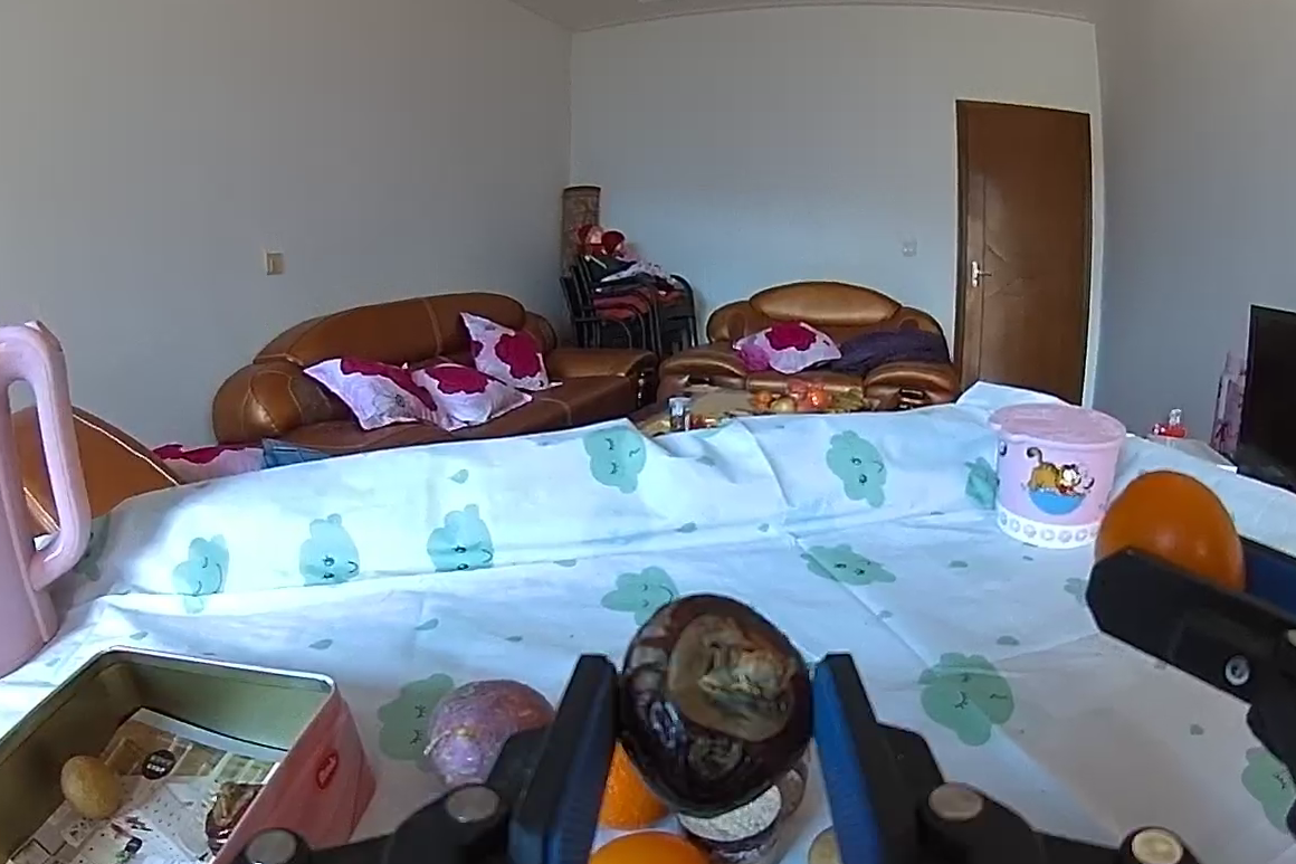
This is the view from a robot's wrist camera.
To place the dimpled mandarin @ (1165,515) at the dull purple round fruit @ (476,717), the robot would have to move it horizontally to the left in the image.
For the dimpled mandarin to get to the dark mottled fruit @ (712,712), it must be dragged across the image to the left.
Pushing the dark mottled fruit @ (712,712) to the dull purple round fruit @ (476,717) moves it, in depth from the camera, farther
For the dull purple round fruit @ (476,717) versus the dimpled mandarin in the camera frame, the vertical direction is down.
The answer for where the dimpled mandarin is vertically in the image relative to the dark mottled fruit @ (712,712) is up.
Distance to the camera of the dimpled mandarin, compared with the dull purple round fruit @ (476,717): closer.
